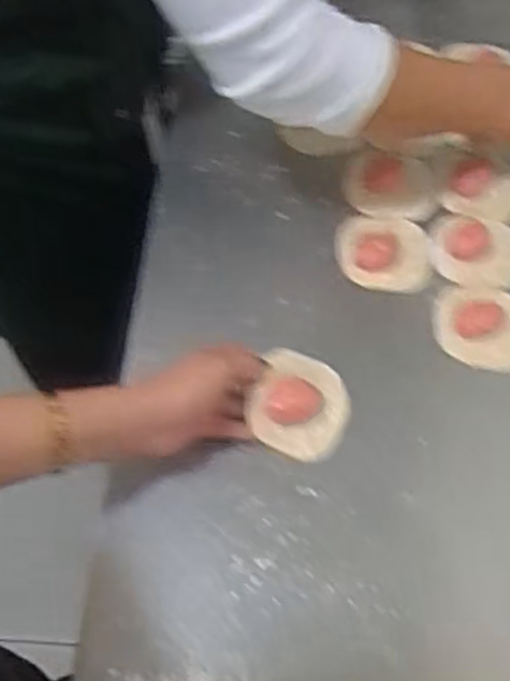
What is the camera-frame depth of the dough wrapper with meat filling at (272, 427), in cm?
60.1
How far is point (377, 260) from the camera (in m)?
0.696
